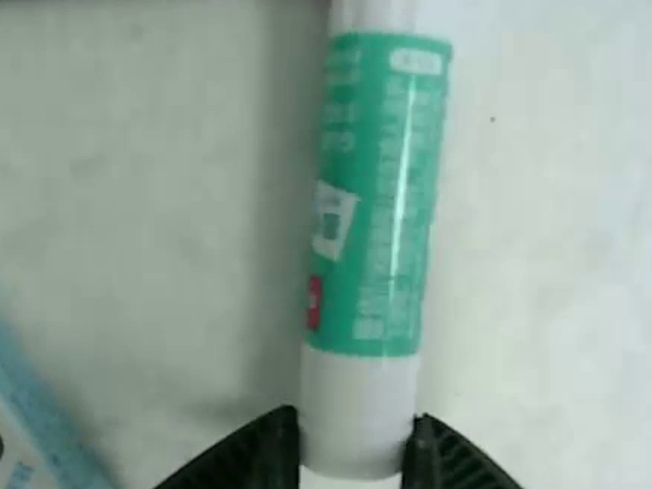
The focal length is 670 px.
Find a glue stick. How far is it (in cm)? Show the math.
Position in the image: (388, 50)
Edge pixels: (313, 212), (431, 223)
Apparent size = √((431 - 313)² + (223 - 212)²) = 119 px
True size ≈ 2.0 cm
Depth = focal length · true size / apparent size = 670 · 2.0 / 119 = 11.3 cm
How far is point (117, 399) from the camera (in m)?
0.125
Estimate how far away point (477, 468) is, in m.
0.111
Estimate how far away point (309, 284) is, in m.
0.123
